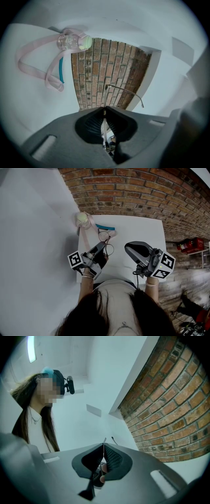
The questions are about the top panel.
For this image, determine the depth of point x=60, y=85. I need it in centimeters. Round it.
around 26 cm

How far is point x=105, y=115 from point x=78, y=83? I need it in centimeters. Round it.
around 45 cm

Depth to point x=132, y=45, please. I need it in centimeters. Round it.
around 31 cm

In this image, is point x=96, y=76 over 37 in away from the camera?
no

